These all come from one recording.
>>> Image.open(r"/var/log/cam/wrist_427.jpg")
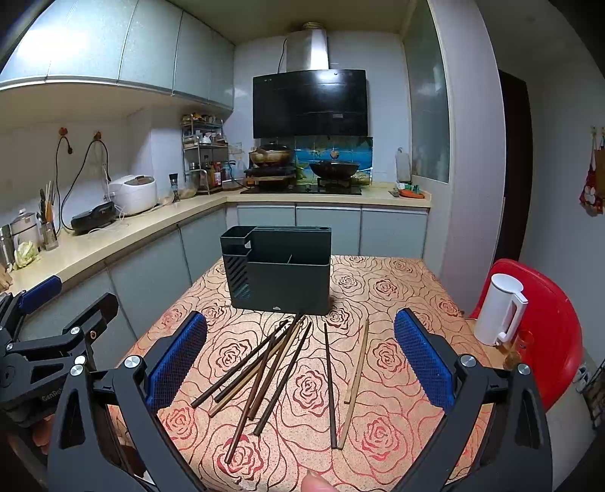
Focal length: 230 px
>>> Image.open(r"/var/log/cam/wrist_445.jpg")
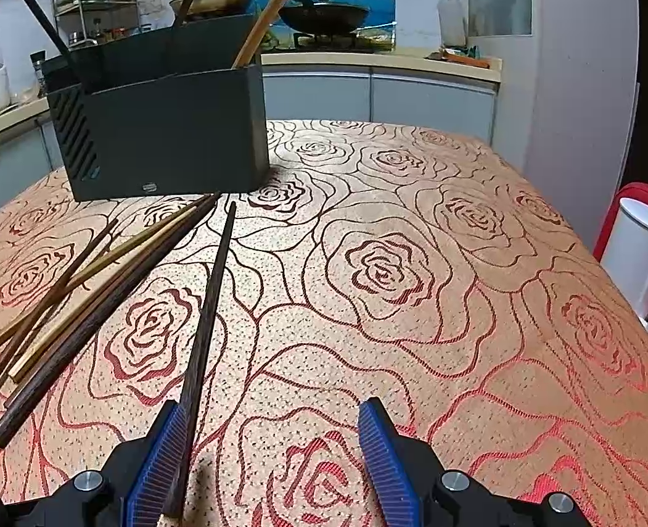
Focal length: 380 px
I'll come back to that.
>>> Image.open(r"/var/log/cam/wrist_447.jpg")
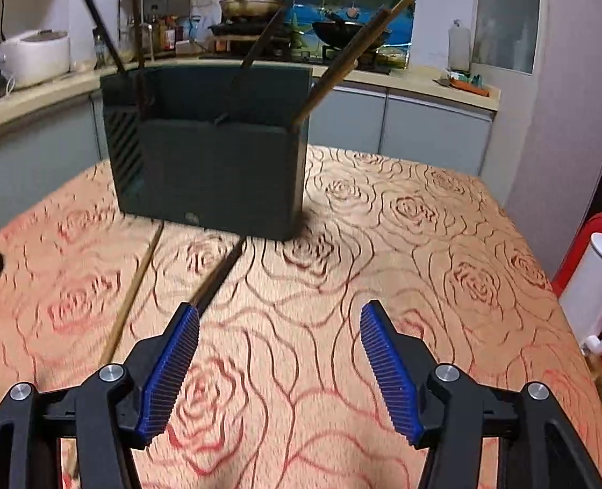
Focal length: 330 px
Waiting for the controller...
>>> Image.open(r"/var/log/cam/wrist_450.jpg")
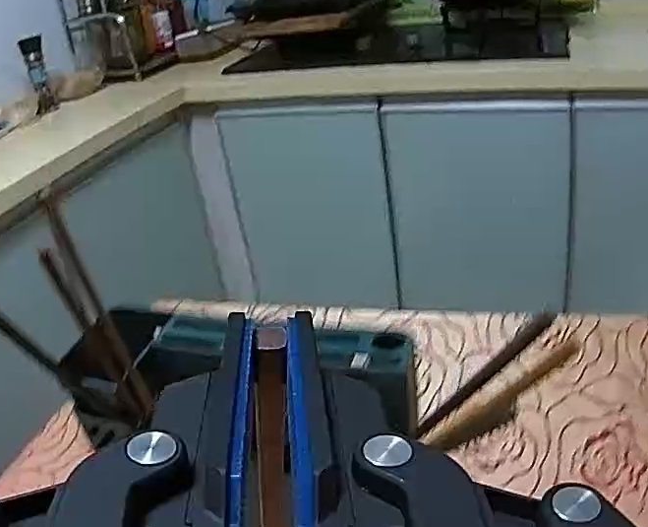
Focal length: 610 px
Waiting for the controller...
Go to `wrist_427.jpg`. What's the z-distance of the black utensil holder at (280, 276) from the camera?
0.44 metres
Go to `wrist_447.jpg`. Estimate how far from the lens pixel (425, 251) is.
0.33 metres
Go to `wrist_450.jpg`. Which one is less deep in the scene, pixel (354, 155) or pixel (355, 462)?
pixel (355, 462)
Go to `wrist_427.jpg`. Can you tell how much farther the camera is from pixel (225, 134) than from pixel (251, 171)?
0.31 metres
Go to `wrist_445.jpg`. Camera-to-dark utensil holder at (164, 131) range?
0.30 metres
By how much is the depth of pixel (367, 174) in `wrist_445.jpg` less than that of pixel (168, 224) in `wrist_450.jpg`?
0.89 metres
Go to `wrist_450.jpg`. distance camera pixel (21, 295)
0.90 metres
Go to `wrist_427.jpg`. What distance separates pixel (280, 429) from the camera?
0.23 metres
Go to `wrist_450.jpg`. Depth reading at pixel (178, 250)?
1.31 metres
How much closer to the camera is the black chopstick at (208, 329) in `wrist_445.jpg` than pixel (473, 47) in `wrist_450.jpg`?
0.96 metres
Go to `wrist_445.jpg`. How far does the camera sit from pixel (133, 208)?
0.32 metres
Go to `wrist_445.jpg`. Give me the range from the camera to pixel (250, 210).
0.30 metres
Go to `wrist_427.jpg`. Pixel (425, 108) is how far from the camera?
1.07 metres
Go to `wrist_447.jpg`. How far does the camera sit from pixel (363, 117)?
1.05 metres
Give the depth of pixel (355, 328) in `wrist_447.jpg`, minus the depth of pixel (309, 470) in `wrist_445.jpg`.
0.12 metres
